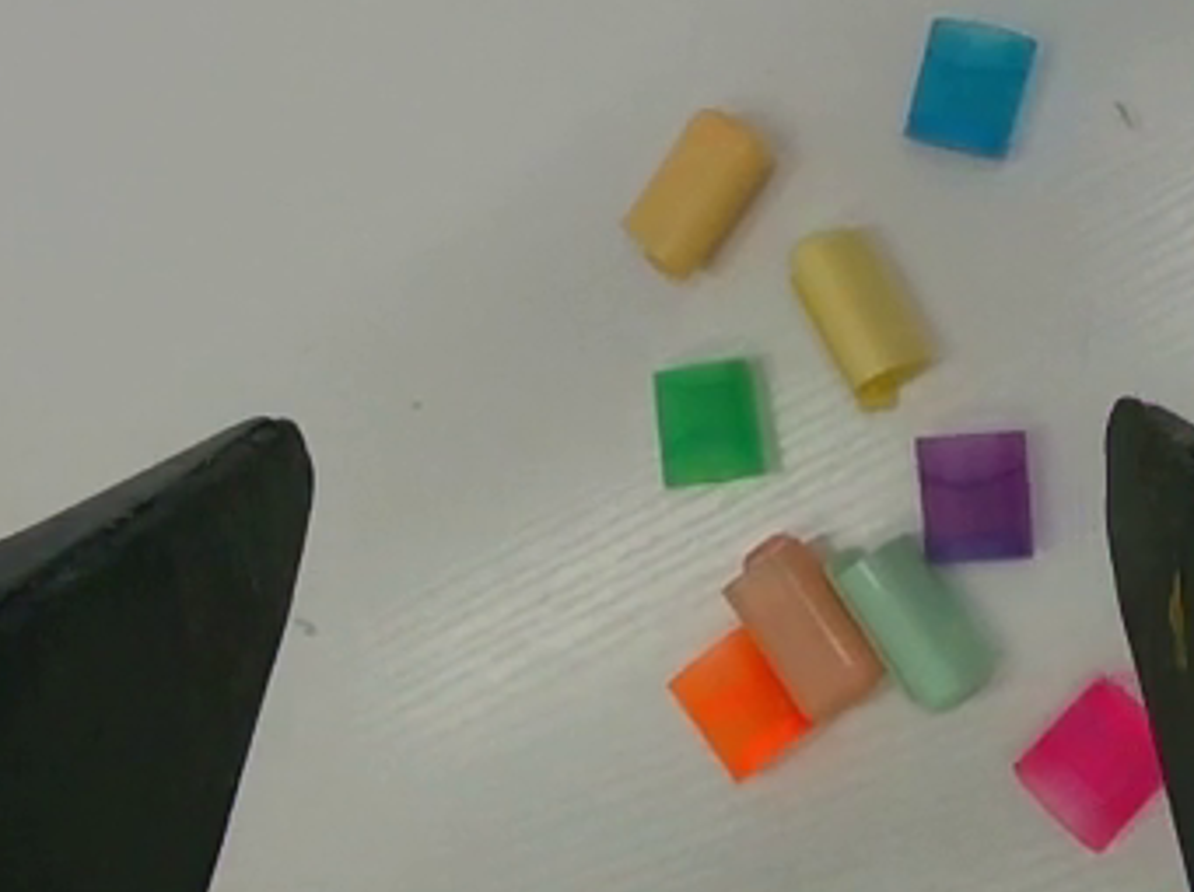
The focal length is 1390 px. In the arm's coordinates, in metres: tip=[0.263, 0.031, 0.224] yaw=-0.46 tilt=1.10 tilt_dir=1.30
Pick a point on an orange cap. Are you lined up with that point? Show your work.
Orange cap: pixel (730, 694)
Going straight down, the gripper lands at: (1018, 492)
Gap right in the picture ~ -0.074 m
Gap up in the picture ~ -0.048 m
Picture right, in the arm's axes = (cos(yaw), sin(yaw)) = (cos(-0.46), sin(-0.46)) = (0.896, -0.444)
Picture up, in the arm's axes = (-sin(yaw), cos(yaw)) = (0.444, 0.896)
Move = gap right * picture right + gap up * picture up = -0.074 * (0.896, -0.444) + (-0.048) * (0.444, 0.896) = (-0.088, -0.010) m
Goal = tip + move = (0.263, 0.031) + (-0.088, -0.010) = (0.175, 0.021) m
Distance to move = sqrt((-0.088)**2 + (-0.010)**2) = 0.089 m
Lined up (within 0.02 m)? 0.089 >= 0.02, so no
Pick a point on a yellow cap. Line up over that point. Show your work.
Yellow cap: pixel (863, 313)
Going straight down, the gripper lands at: (1018, 492)
Gap right in the picture ~ -0.034 m
Gap up in the picture ~ 0.044 m
Picture right, in the arm's axes = (cos(yaw), sin(yaw)) = (cos(-0.46), sin(-0.46)) = (0.896, -0.444)
Picture up, in the arm's axes = (-sin(yaw), cos(yaw)) = (0.444, 0.896)
Move = gap right * picture right + gap up * picture up = -0.034 * (0.896, -0.444) + 0.044 * (0.444, 0.896) = (-0.011, 0.055) m
Goal = tip + move = (0.263, 0.031) + (-0.011, 0.055) = (0.252, 0.086) m
Distance to move = sqrt((-0.011)**2 + 0.055**2) = 0.056 m
Lined up already (within 0.02 m)? 0.056 >= 0.02, so no
